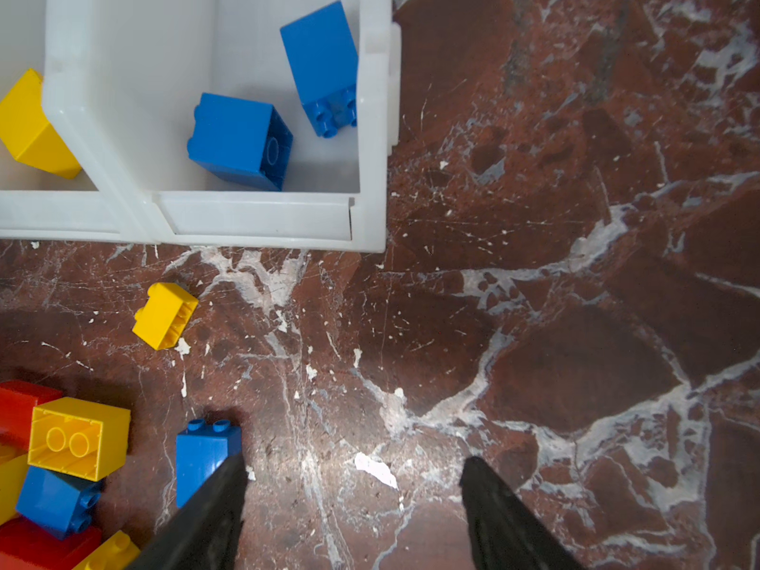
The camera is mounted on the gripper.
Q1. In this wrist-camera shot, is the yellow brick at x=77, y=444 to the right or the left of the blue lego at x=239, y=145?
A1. left

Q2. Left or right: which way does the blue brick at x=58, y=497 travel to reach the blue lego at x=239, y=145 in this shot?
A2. right

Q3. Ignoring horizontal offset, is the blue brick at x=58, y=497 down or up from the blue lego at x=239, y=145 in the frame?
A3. down

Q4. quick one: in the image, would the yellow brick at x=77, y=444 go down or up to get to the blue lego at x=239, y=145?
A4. up

